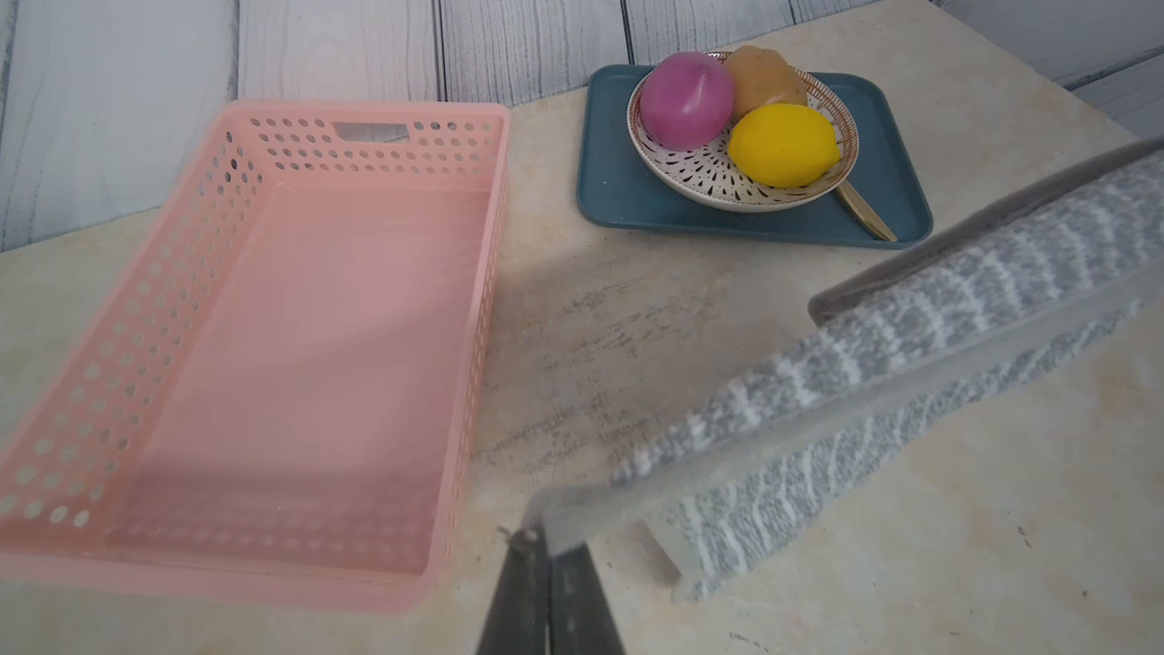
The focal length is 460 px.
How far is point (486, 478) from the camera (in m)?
0.30
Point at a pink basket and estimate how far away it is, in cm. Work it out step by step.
Location: (237, 454)
Edge pixels: (198, 596), (249, 101)
Size in pixels = sqrt((249 - 198)^2 + (596 - 101)^2) = 498 px
Real size ≈ 34.2 cm
Depth = focal length * real size / size in pixels = 460 * 34.2 / 498 = 31.6 cm
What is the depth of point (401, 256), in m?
0.39
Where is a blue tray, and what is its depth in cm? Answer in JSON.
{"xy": [625, 197], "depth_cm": 41.1}
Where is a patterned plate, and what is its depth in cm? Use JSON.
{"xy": [703, 175], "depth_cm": 41.2}
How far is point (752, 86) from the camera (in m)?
0.41
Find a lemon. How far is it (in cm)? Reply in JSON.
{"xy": [785, 151], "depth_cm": 37.5}
